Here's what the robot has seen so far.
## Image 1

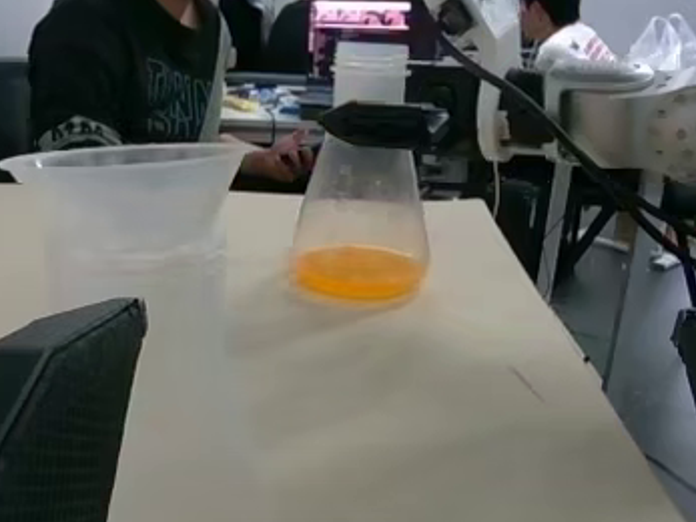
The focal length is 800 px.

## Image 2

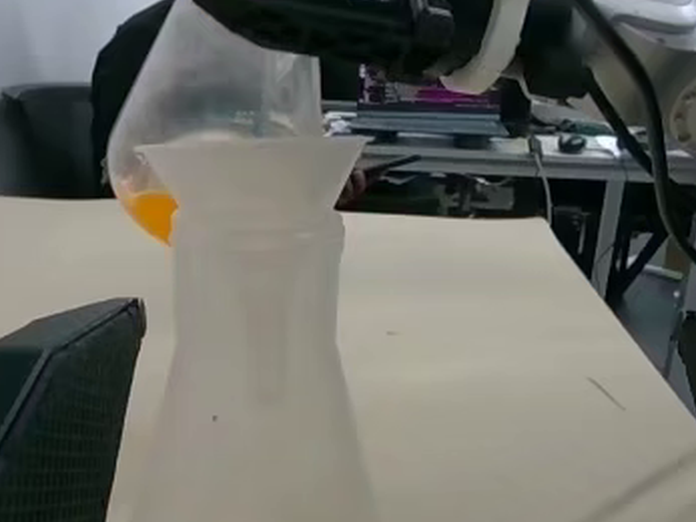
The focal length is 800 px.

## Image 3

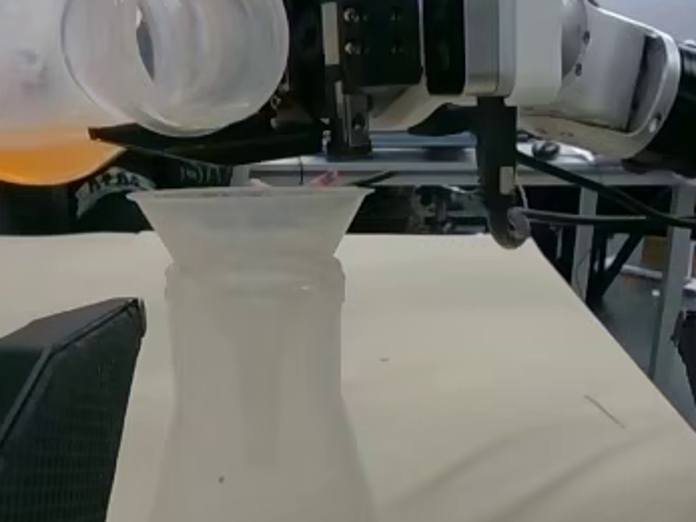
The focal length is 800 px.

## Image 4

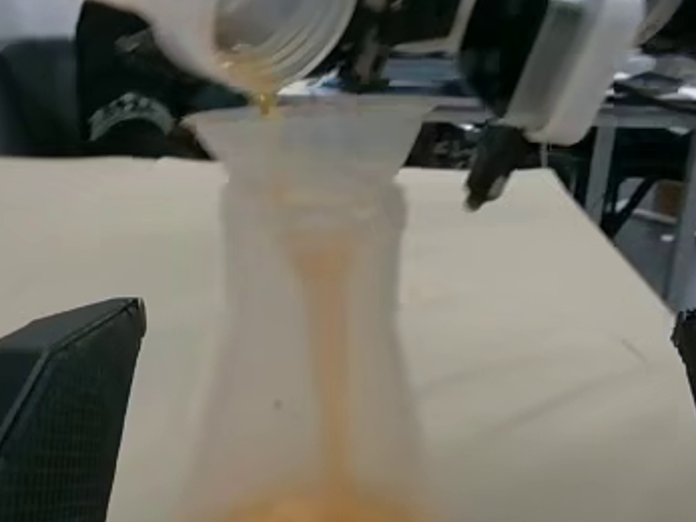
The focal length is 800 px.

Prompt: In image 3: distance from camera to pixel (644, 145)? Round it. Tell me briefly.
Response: 0.35 m, roughly.

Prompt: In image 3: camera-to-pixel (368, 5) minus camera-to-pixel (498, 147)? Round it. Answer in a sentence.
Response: I'd say -0.04 m.

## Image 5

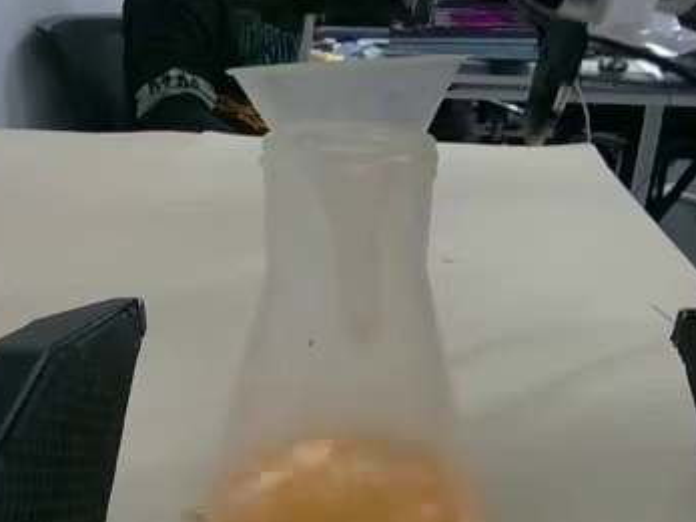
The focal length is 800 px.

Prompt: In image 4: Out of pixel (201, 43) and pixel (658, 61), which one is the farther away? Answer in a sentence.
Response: It's pixel (658, 61).

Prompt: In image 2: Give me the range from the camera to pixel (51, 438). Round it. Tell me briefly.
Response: About 0.07 m.

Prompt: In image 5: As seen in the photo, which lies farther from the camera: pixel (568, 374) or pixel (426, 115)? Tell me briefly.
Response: Looks like pixel (568, 374).

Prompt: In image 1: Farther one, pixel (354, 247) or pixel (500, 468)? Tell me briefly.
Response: Pixel (354, 247), by depth.

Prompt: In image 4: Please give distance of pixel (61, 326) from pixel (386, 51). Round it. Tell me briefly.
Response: approx 0.15 m

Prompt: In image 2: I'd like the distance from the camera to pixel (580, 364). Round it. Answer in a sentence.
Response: That's 0.47 m.

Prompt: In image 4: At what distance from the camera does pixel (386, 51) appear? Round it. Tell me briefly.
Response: Depth: 0.22 m.

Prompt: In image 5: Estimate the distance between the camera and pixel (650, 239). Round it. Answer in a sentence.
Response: I'd estimate 0.54 m.

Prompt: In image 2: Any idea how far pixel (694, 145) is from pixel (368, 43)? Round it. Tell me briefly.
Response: Around 0.14 m, point to point.

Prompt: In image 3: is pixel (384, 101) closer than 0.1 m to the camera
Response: No

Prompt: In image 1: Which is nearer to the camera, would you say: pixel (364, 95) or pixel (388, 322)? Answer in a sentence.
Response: Pixel (364, 95) is nearer the lens.

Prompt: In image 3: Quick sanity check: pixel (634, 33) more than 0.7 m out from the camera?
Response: No

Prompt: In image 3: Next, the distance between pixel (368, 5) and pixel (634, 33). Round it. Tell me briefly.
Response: Roughly 0.13 m in a straight line.

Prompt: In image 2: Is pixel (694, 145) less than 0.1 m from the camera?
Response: No

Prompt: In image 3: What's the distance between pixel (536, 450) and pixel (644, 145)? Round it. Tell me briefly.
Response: Straight line: 0.15 m.

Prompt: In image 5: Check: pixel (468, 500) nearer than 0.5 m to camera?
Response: Yes

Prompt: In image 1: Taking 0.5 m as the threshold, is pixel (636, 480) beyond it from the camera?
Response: No

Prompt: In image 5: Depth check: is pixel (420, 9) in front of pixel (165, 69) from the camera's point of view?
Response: Yes

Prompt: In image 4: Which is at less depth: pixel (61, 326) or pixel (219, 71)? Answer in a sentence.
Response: I'd say pixel (61, 326).

